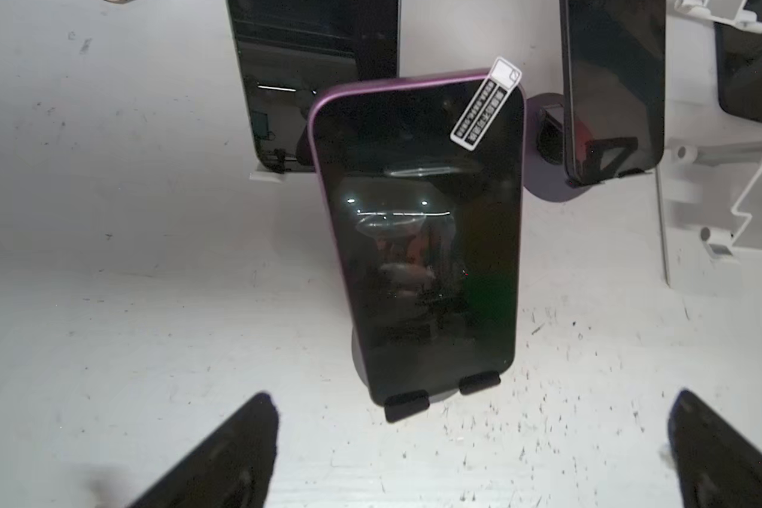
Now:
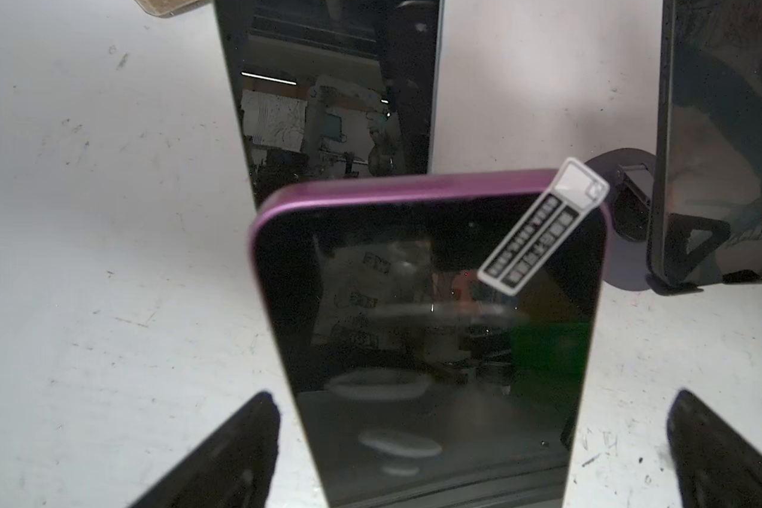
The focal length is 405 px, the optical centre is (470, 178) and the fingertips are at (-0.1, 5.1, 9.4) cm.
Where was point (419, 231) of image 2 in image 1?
[413, 112]
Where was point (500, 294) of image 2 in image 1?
[464, 150]
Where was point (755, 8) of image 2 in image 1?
out of view
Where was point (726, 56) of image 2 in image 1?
[606, 9]
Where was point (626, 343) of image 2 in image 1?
[556, 242]
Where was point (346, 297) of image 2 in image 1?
[371, 161]
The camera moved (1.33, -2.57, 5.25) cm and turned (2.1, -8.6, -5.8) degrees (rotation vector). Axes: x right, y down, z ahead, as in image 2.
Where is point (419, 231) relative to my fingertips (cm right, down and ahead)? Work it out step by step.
Same point in image 1: (413, 112)
Lens distortion: small, but non-square pixels can throw off triangulation
Depth by eye ≈ 7.7 cm
Right of the camera = (x - centre x) · depth / focal length = (419 - 470) · 7.7 / 405 = -1.0 cm
Down from the camera = (y - centre y) · depth / focal length = (231 - 178) · 7.7 / 405 = 1.0 cm
From the fingertips = (right, down, depth) - fingertips = (-1.0, 1.0, 7.7) - (-0.1, 5.1, 9.4) = (-0.9, -4.1, -1.7) cm
Would closing now pinch that exact spot? no
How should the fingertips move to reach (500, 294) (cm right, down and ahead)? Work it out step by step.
Same point in image 1: (464, 150)
Lens distortion: small, but non-square pixels can throw off triangulation
Depth by eye ≈ 8.6 cm
Right of the camera ≈ 0.6 cm
Down from the camera ≈ 2.3 cm
From the fingertips = (right, down, depth) - fingertips = (0.6, 2.3, 8.6) - (-0.1, 5.1, 9.4) = (0.7, -2.8, -0.8) cm
Would closing now pinch that exact spot? no
